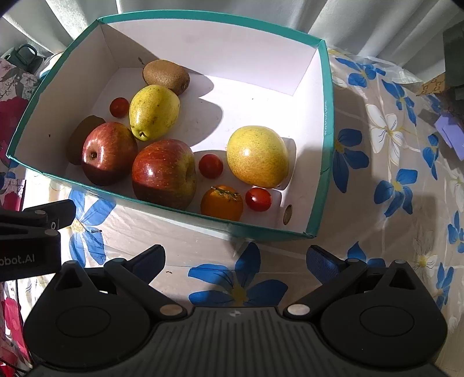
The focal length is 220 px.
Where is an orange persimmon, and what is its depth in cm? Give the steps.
Position in the image: (222, 203)
Opposite edges: (202, 197), (243, 207)
Apparent size = sqrt((243 - 202)**2 + (207 - 197)**2) = 42 px
Physical size ~ 4.0 cm
Depth = focal length * physical size / apparent size = 220 * 4.0 / 42 = 21.0 cm
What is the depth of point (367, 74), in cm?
30.8
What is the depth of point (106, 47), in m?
0.216
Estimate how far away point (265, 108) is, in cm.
26.7
